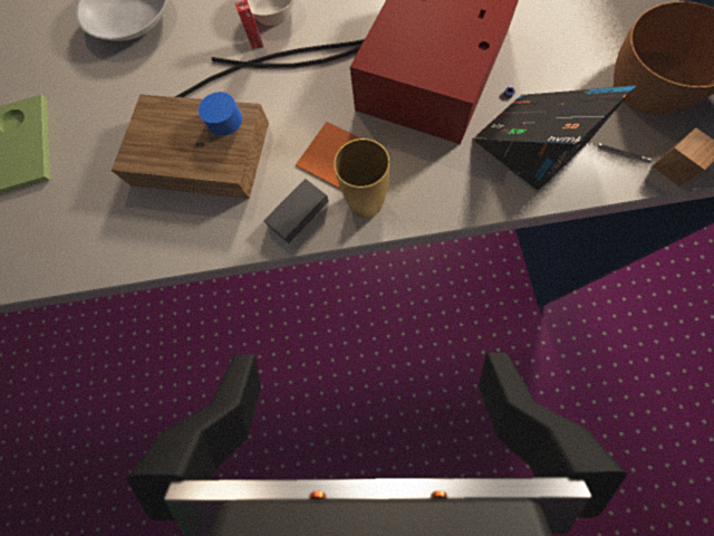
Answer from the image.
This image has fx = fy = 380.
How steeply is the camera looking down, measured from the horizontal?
73 deg.
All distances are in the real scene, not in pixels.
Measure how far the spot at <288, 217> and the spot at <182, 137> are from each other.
17.8 cm.
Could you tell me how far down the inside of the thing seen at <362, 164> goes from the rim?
9.0 cm.
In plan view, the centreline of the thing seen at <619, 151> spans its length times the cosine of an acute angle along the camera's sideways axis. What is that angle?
24 deg.
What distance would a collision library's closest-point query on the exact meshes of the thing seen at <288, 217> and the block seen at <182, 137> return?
4.7 cm.
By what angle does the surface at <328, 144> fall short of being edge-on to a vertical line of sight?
90 deg.
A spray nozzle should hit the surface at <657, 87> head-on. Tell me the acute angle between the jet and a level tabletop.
3 deg.
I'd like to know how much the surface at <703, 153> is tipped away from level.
0 deg.
